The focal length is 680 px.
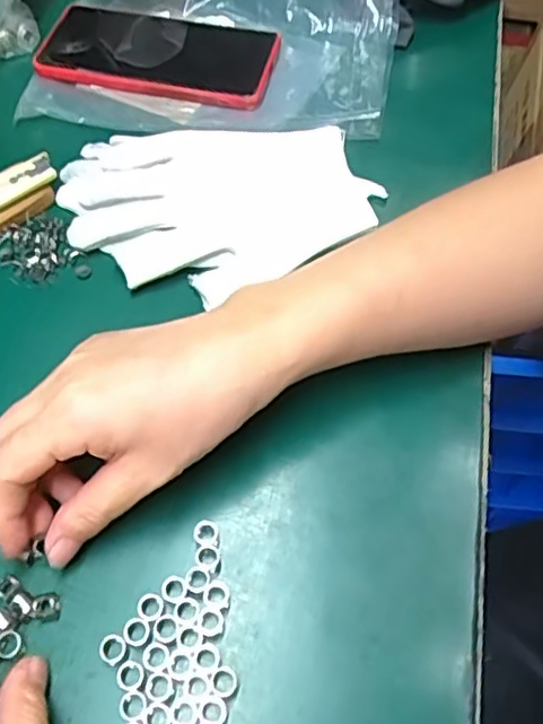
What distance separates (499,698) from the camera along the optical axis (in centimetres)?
32.4

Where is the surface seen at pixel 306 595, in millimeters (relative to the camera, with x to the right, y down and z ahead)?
(14, 96, 285)

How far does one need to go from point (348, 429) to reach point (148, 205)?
0.587 feet

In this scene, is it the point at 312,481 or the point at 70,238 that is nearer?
the point at 312,481

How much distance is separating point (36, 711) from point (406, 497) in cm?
17.2

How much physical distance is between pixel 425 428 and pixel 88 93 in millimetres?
323

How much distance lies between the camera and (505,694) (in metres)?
0.326

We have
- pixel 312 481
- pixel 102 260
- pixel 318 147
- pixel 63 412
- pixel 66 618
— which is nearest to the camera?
pixel 63 412

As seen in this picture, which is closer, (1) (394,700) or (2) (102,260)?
(1) (394,700)

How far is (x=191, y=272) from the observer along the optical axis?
370 mm

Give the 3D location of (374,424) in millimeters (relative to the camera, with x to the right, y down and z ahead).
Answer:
(48, 29, 328)

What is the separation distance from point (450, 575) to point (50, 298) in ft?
0.804

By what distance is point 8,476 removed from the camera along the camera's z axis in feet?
0.842

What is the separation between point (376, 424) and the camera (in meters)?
0.327

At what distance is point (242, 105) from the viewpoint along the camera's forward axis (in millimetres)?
445

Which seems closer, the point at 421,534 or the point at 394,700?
the point at 394,700

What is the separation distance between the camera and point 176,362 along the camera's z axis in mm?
267

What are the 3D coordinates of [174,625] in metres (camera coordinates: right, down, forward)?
(-0.039, 0.105, 0.272)

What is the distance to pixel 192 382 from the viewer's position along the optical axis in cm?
26.4

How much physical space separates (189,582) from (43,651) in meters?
0.065

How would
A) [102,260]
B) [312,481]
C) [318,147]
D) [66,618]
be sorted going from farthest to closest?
[318,147] > [102,260] > [312,481] > [66,618]

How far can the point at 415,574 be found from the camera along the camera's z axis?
29.2cm

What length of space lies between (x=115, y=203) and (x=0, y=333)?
0.102 meters
